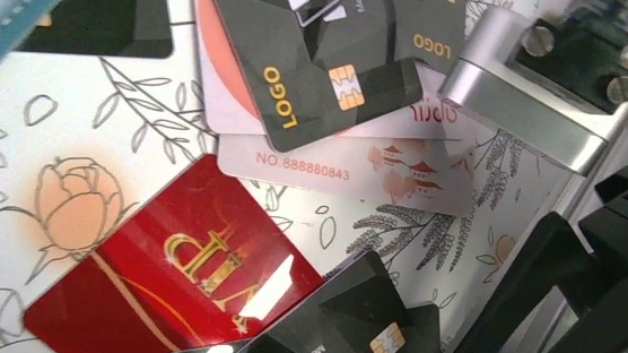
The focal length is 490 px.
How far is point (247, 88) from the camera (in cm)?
11.8
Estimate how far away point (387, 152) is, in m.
0.143
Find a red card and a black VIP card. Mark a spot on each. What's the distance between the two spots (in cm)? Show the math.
Red card: pixel (198, 274), depth ≈ 11.5 cm
Black VIP card: pixel (311, 28), depth ≈ 12.6 cm
Gap across the image ≈ 6.8 cm
Depth gap = 12.6 − 11.5 = 1.1 cm
Straight-line distance = √(gap across the image² + depth gap²) = √(6.8² + 1.1²) = 6.9 cm
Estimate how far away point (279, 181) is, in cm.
12.4
